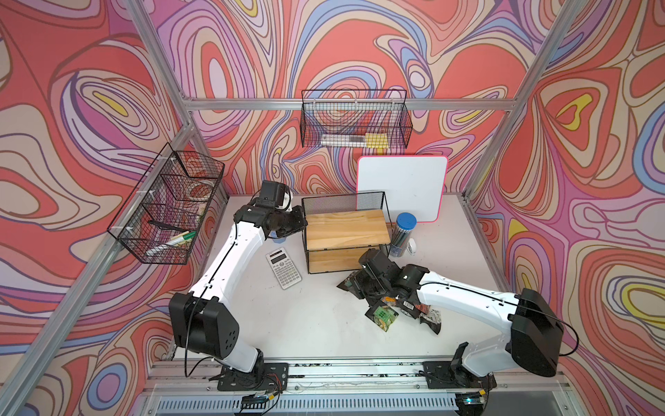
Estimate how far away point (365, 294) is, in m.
0.711
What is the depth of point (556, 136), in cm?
75.8
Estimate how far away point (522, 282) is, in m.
0.905
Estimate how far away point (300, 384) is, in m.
0.735
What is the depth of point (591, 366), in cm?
66.8
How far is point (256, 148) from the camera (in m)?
1.073
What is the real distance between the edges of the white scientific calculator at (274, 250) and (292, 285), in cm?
16.3
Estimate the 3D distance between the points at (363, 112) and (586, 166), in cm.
68.1
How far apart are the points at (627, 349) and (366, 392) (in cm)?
63.2
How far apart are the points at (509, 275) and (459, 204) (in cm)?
36.9
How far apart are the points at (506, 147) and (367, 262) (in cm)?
79.4
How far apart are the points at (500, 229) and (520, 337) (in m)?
0.729
